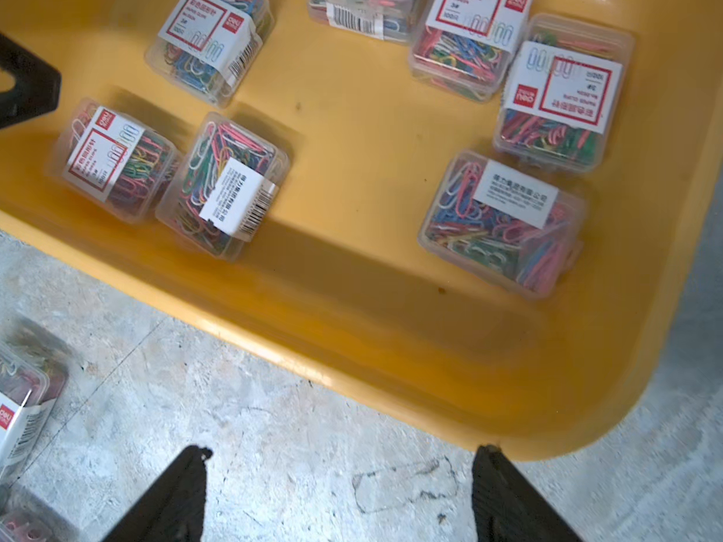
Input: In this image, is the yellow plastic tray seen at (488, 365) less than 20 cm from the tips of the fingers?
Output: yep
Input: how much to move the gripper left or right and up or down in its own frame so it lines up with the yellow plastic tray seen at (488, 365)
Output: right 8.2 cm; down 5.9 cm
